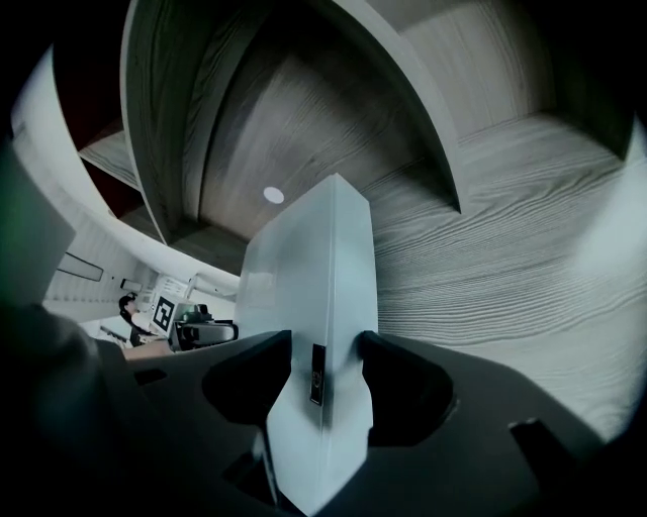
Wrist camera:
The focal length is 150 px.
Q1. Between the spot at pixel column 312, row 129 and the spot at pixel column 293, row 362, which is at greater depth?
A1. the spot at pixel column 312, row 129

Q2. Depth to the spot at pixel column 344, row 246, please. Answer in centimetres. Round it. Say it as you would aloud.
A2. eleven centimetres

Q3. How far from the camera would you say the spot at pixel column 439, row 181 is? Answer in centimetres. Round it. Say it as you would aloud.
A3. sixteen centimetres

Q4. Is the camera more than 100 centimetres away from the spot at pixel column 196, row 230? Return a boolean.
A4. false

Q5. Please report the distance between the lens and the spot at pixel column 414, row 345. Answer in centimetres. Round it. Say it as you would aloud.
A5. seven centimetres

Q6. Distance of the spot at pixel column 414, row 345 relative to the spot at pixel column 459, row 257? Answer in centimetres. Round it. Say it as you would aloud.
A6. eleven centimetres

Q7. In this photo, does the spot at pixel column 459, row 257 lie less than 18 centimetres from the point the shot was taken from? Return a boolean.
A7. true

